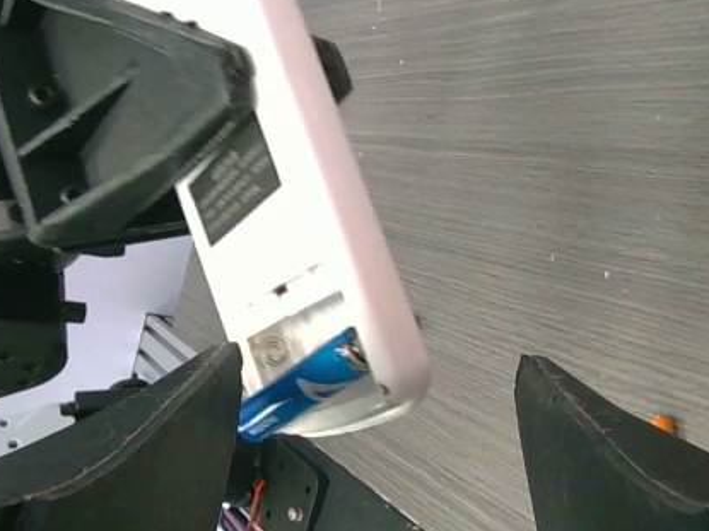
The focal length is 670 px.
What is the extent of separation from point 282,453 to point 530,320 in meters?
0.240

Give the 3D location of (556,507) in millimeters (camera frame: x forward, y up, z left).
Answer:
(112, -42, -35)

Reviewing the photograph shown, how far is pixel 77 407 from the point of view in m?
0.446

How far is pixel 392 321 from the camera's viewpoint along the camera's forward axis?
0.129 metres

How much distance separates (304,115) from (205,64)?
23mm

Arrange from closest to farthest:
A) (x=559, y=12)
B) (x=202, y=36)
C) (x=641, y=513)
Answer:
(x=641, y=513), (x=202, y=36), (x=559, y=12)

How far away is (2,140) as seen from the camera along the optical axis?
0.599ft

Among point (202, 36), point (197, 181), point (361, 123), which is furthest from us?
point (361, 123)

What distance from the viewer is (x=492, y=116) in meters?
0.401

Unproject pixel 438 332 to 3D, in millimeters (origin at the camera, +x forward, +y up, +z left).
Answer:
(407, -41, -51)

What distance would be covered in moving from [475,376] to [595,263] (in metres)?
0.096

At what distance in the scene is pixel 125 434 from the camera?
0.095m

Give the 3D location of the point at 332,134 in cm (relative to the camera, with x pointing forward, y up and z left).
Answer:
(13.6, 2.6, 0.4)

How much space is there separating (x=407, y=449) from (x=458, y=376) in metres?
0.062

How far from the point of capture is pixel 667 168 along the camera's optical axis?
0.305m

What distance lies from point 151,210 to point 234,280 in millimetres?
55

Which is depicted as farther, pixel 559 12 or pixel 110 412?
pixel 559 12

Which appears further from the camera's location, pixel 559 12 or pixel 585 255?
pixel 559 12

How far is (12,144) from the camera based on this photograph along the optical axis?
17.9 cm

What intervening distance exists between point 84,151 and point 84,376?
65.5 cm

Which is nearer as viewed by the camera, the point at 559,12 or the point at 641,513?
the point at 641,513

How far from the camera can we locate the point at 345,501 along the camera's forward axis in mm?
448

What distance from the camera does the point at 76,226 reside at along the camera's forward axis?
0.175 metres
